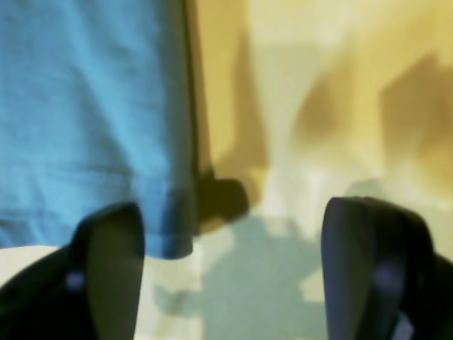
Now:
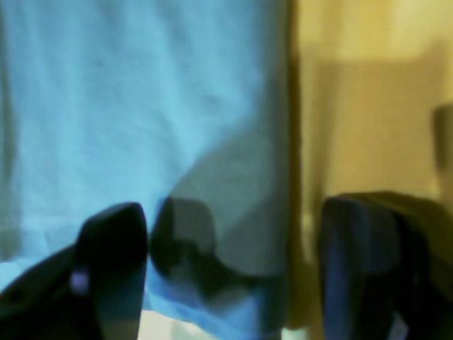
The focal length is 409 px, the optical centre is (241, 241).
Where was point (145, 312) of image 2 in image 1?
hidden
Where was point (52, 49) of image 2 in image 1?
out of view
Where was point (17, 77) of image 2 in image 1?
out of view
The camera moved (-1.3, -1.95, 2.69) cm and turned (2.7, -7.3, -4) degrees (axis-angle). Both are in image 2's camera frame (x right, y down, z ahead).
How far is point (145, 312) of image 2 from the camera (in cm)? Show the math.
In image 1: hidden, so can't triangulate
Depth ≈ 15.7 cm
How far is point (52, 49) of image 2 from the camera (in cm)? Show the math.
In image 1: out of view, so can't triangulate
Depth ≈ 13.2 cm
